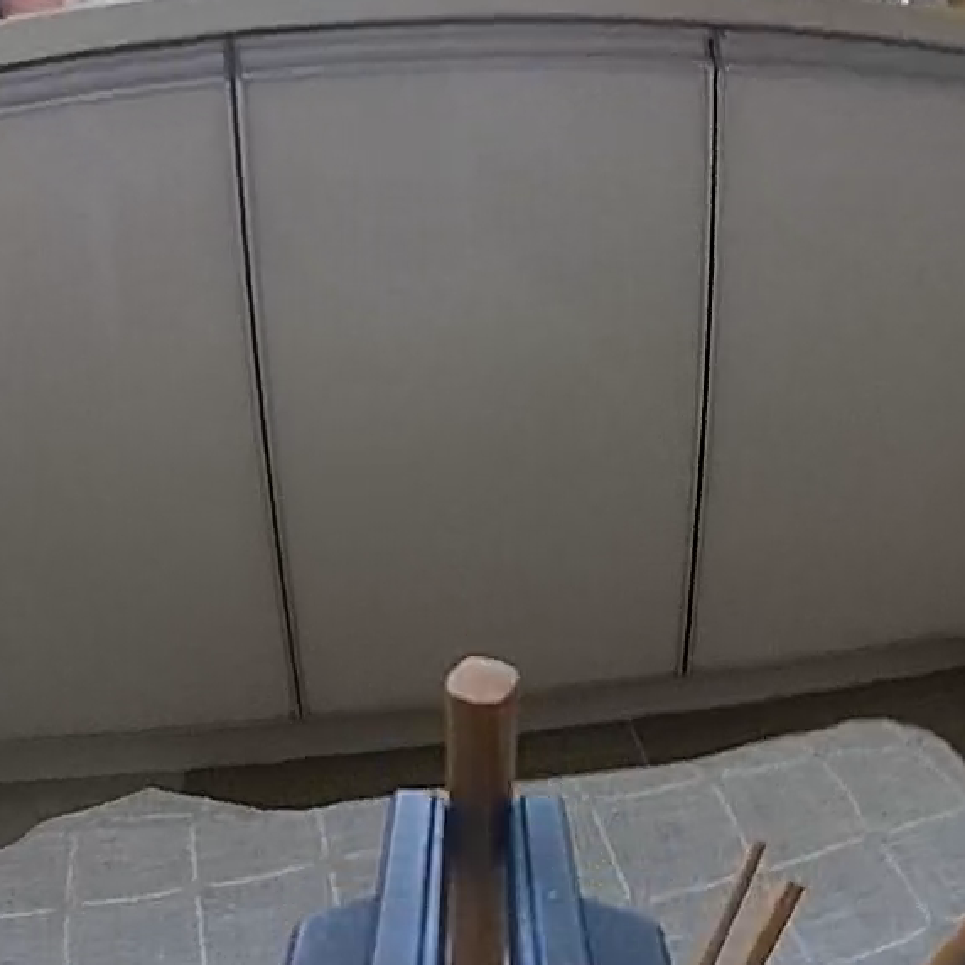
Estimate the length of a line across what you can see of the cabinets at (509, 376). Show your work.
Real span ≈ 38.3 cm
Opposite edges: (258, 384), (701, 371)
Span in pixels = √((701 − 258)² + (384 − 371)²) = 443 px
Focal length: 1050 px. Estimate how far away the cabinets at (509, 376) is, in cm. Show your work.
Distance = focal length × real span ÷ span in pixels = 1050 × 38.3 ÷ 443 = 90.8 cm
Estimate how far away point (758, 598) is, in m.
1.023
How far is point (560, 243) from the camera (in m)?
0.826
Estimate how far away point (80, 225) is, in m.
0.754
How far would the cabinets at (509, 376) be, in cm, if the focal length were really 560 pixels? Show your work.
Distance = focal length × real span ÷ span in pixels = 560 × 38.3 ÷ 443 = 48.4 cm
